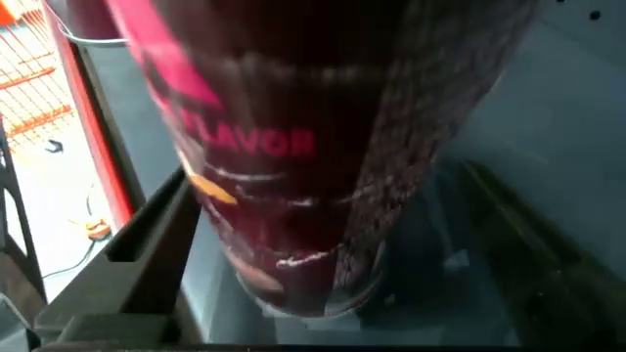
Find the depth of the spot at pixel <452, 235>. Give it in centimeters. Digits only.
15.6
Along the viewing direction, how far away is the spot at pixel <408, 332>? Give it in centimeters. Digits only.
13.4
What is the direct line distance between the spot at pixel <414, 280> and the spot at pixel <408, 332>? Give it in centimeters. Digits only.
2.3
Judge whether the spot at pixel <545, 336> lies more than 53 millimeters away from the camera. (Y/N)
Y.
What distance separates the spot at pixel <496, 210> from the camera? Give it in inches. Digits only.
3.7
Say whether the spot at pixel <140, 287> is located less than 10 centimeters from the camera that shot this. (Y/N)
Y.
